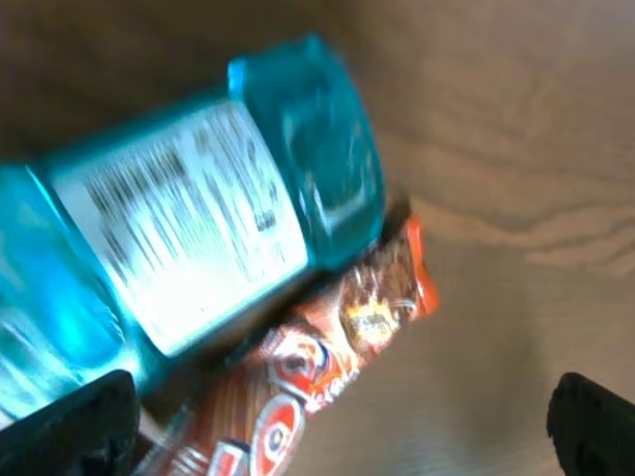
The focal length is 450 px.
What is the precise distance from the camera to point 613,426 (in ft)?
0.234

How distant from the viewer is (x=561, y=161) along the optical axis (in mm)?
267

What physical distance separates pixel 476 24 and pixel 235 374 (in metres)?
0.194

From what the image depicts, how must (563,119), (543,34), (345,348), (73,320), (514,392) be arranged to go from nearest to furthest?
(73,320) < (345,348) < (543,34) < (563,119) < (514,392)

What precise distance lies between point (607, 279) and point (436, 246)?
0.182 meters

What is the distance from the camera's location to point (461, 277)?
24.2 cm

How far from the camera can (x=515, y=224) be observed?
10.09 inches

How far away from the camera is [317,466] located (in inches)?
8.56

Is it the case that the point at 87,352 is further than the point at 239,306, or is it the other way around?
the point at 239,306

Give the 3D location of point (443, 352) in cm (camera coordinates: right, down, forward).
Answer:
(6.9, 6.3, 24.5)

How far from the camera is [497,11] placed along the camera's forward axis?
0.220 metres

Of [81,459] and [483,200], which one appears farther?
[483,200]

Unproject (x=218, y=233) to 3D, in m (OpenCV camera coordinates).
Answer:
(-0.029, -0.001, 0.134)

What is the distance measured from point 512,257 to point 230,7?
20.0cm

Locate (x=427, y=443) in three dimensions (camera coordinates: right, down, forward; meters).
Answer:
(0.063, 0.117, 0.254)

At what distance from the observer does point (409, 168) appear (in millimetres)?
211

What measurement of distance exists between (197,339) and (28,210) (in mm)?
59

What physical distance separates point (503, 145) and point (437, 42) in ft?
0.228

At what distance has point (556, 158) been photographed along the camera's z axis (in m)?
0.264

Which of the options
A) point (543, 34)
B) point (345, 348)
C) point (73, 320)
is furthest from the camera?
point (543, 34)

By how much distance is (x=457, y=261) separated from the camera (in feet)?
0.781

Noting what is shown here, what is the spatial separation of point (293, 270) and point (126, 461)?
7.6 centimetres

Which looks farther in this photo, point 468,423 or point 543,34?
point 468,423
